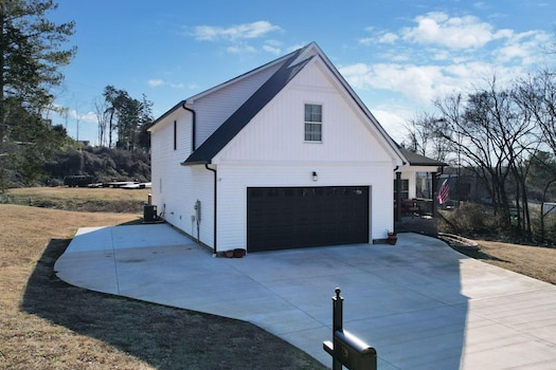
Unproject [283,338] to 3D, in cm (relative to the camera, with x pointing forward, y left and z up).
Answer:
(658, -9, -239)

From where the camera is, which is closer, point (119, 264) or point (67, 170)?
point (119, 264)

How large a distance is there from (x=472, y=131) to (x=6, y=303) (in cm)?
3223

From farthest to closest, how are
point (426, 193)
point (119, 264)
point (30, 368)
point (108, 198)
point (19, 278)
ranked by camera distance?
point (426, 193)
point (108, 198)
point (119, 264)
point (19, 278)
point (30, 368)

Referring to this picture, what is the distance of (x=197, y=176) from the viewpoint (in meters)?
15.1

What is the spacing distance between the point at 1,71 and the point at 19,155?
5613 millimetres

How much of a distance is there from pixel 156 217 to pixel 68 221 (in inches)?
163

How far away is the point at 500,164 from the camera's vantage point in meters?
30.8

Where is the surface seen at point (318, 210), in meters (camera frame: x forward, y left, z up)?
(14.34, -1.39, -0.88)

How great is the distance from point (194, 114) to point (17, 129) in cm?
1836

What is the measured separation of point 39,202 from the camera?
3279 centimetres

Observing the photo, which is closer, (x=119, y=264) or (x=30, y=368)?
(x=30, y=368)

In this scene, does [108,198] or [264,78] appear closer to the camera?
[264,78]

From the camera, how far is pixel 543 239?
26526 millimetres

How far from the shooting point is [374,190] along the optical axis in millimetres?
15058

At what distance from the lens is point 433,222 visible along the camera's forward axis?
57.2 ft

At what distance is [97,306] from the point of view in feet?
25.5

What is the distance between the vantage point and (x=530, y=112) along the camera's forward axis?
28213mm

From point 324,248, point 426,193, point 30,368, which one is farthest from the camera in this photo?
point 426,193

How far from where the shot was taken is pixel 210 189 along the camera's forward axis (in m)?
13.6

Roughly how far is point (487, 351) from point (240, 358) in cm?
362

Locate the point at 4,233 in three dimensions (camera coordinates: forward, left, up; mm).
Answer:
(14889, 9460, -1657)

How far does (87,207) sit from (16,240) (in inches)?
757
